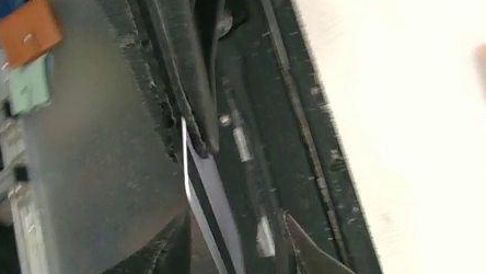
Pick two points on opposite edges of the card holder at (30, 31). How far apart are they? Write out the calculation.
Real span ≈ 8.2 cm
Edges: (17, 9), (39, 56)
Span in the image = sqrt((39 - 17)^2 + (56 - 9)^2) = 52 px
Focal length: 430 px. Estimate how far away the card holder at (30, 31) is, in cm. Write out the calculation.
Depth = focal length * real span / span in the image = 430 * 8.2 / 52 = 67.8 cm
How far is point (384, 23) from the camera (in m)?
0.35
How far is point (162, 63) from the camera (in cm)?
10.5
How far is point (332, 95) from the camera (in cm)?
37.6
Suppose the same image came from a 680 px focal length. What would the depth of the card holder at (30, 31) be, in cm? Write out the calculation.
Depth = focal length * real span / span in the image = 680 * 8.2 / 52 = 107.2 cm
